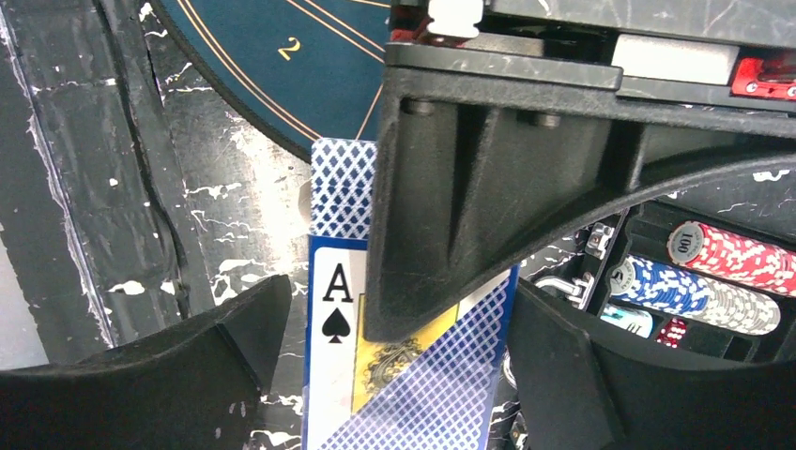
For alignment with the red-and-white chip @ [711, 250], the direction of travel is right.
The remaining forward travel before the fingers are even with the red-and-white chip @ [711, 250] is 5 inches.
